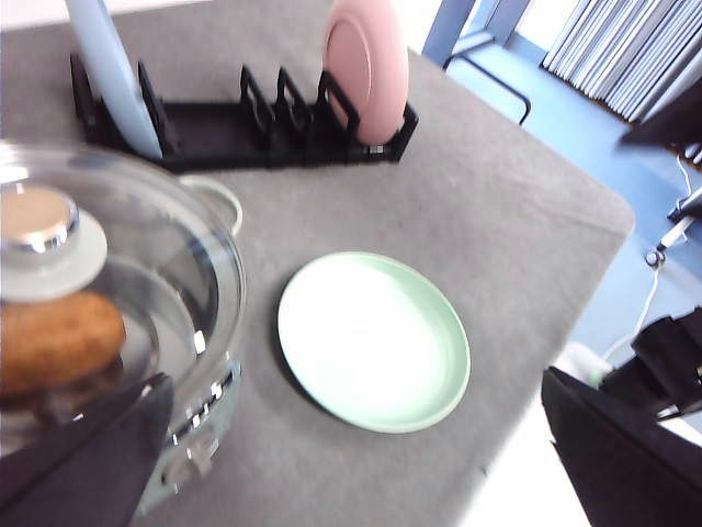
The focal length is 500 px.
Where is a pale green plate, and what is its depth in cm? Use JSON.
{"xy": [374, 340], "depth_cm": 51.9}
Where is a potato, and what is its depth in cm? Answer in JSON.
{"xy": [59, 340], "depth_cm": 32.1}
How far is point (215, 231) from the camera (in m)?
0.375
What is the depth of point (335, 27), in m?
0.638
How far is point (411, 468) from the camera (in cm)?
44.5
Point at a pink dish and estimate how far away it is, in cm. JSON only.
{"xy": [364, 43], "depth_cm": 58.1}
